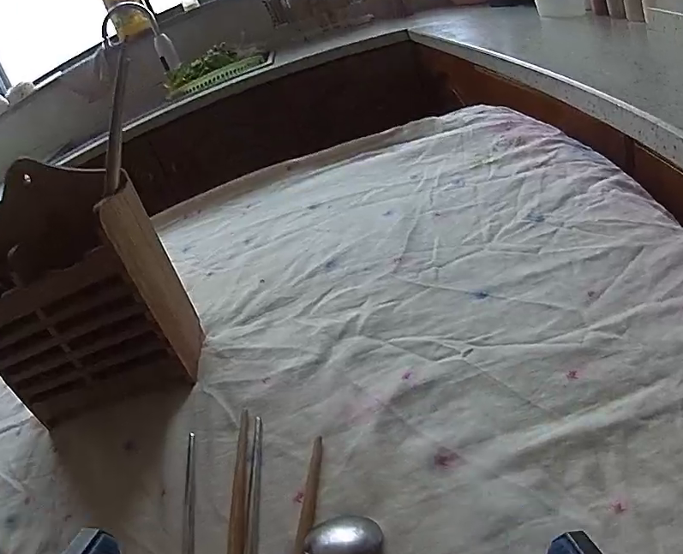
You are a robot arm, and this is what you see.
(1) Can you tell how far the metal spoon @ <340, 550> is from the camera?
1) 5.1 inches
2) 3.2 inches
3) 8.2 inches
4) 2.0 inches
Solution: 3
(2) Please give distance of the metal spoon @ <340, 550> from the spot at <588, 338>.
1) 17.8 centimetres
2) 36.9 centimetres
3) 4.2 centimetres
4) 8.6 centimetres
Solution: 1
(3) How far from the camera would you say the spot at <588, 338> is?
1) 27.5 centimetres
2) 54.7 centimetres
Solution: 1
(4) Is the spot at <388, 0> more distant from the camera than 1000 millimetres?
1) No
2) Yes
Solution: 2
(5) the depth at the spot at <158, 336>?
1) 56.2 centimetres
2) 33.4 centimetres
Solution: 2
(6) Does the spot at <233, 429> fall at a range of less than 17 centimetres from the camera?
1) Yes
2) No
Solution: 2
